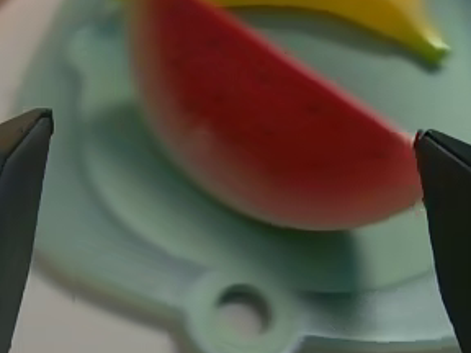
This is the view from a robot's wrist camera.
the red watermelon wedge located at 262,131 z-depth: 22.2 cm
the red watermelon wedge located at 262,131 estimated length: 11.2 cm
